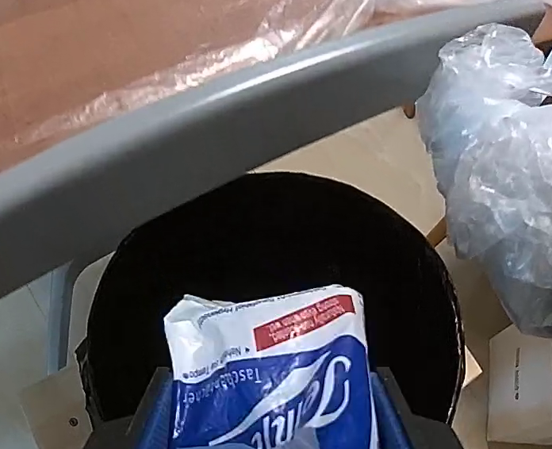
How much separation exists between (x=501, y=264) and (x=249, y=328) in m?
0.064

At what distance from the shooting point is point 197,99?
0.125m

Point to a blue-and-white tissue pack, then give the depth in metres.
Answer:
(275,375), 0.101 metres

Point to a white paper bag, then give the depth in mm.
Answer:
[546,393], 726 mm

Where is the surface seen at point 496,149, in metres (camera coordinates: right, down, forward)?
(0.053, -0.019, 0.109)

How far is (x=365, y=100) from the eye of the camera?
16.5cm

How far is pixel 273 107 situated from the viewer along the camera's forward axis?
0.139m

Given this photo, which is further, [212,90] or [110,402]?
[110,402]

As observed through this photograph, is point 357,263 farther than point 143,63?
Yes

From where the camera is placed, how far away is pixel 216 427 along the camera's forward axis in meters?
0.095

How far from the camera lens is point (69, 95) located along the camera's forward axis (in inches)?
5.78

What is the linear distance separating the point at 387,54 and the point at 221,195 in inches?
7.51

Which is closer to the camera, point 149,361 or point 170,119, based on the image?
point 170,119

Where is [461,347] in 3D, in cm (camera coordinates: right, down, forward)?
(11.5, 7.4, 27.8)

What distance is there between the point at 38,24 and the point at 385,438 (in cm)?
18.6

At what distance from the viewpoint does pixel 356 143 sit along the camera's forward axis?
1230mm

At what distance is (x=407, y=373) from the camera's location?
0.305m

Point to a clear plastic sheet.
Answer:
(36, 12)

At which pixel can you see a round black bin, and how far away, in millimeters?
(275, 233), 347 millimeters

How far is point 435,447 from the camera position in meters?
0.080

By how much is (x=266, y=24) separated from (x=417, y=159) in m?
1.127
